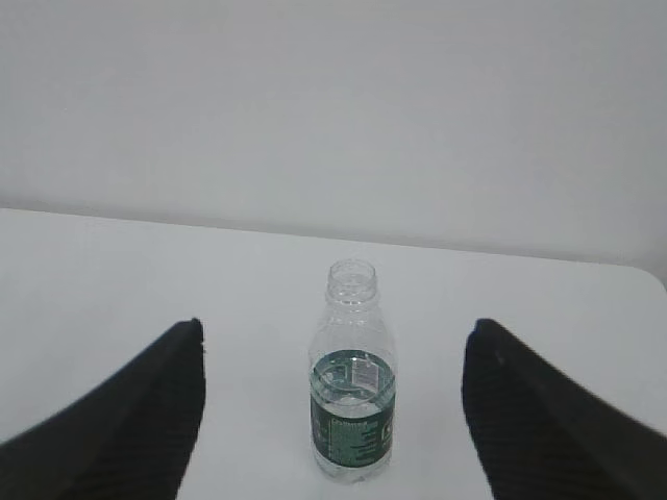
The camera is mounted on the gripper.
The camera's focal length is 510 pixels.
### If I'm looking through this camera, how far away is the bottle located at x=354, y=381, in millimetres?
321 mm

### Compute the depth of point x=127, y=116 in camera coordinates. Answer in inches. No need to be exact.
24 in

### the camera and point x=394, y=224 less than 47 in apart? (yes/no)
yes

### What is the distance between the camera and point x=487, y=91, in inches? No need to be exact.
21 in

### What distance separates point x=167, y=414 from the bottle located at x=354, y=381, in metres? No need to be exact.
0.24 m

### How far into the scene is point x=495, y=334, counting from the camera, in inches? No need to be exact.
4 in

